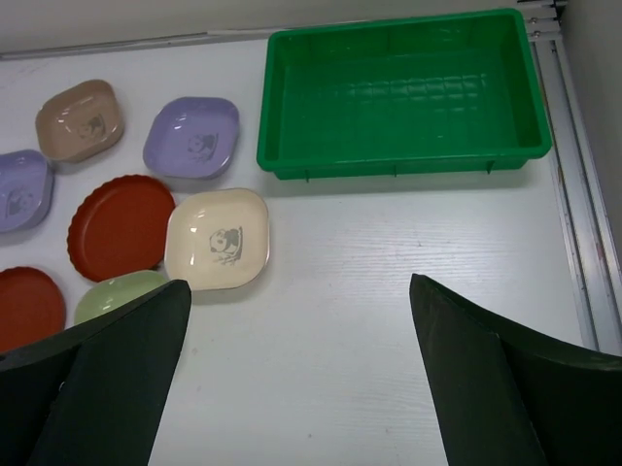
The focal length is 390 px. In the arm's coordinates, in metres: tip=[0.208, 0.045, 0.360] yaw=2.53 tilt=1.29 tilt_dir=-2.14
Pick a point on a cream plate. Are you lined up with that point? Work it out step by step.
Cream plate: at (217, 235)
Going straight down, the gripper lands at: (353, 365)
Error right in the picture ≈ -0.184 m
Error up in the picture ≈ 0.180 m
Picture right, in the arm's axes = (cos(yaw), sin(yaw)) = (cos(2.53), sin(2.53)) = (-0.819, 0.574)
Picture up, in the arm's axes = (-sin(yaw), cos(yaw)) = (-0.574, -0.819)
Move = error right × picture right + error up × picture up = -0.184 × (-0.819, 0.574) + 0.180 × (-0.574, -0.819) = (0.047, -0.253) m
Target = tip + move = (0.208, 0.045) + (0.047, -0.253) = (0.255, -0.208) m
Length of the move = √(0.047² + (-0.253)²) = 0.257 m
Lined up (within 0.02 m)? 0.257 ≥ 0.02, so no
